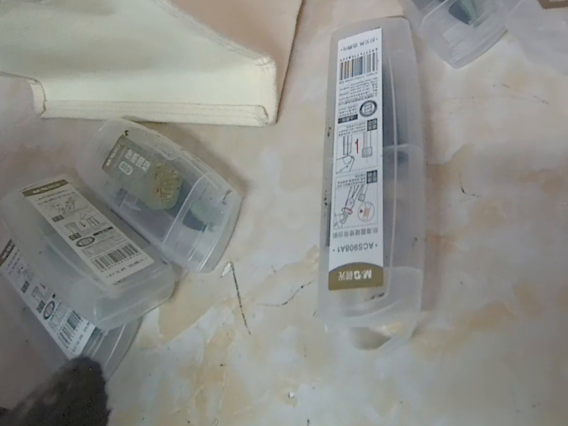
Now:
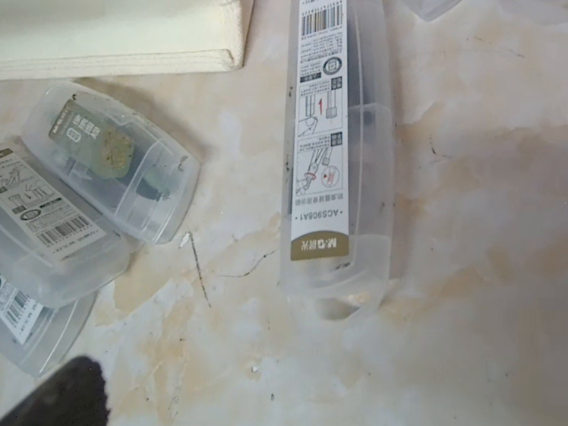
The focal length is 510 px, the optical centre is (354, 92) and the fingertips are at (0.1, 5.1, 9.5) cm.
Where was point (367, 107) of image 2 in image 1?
[400, 147]
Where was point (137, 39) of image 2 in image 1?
[181, 89]
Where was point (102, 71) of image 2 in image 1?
[147, 116]
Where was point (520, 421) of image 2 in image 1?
out of view
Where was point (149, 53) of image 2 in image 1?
[190, 103]
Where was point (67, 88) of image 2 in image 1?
[119, 124]
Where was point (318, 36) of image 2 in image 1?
[355, 81]
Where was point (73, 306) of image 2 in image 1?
[121, 329]
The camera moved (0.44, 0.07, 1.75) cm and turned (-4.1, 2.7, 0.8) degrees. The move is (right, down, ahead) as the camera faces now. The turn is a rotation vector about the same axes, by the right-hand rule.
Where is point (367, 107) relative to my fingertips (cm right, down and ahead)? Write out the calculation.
Match in image 1: (400, 147)
Lens distortion: small
Corrected for the turn = (400, 147) rotated by (4.1, -2.7, -0.8) degrees = (376, 110)
Shift in x = 376 − 367 = 9 px, too small to triangulate
Estimated depth ≈ 20.1 cm
Right of the camera = (x − centre x) × depth / focal length = (367 − 354) × 20.1 / 510 = 0.5 cm
Down from the camera = (y − centre y) × depth / focal length = (107 − 92) × 20.1 / 510 = 0.6 cm
Offset = (right, down, depth) − fingertips = (0.5, 0.6, 20.1) − (0.1, 5.1, 9.5) = (0.4, -4.5, 10.6) cm
Is that point where the fingertips would close? no
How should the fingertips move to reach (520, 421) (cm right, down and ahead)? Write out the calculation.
Match in image 1: out of view, so can't triangulate
Estimated depth ≈ 15.6 cm
Right of the camera ≈ 5.1 cm
Down from the camera ≈ 9.4 cm
Offset = (right, down, depth) − fingertips = (5.1, 9.4, 15.6) − (0.1, 5.1, 9.5) = (5.0, 4.3, 6.1) cm
Is that point where the fingertips would close? no
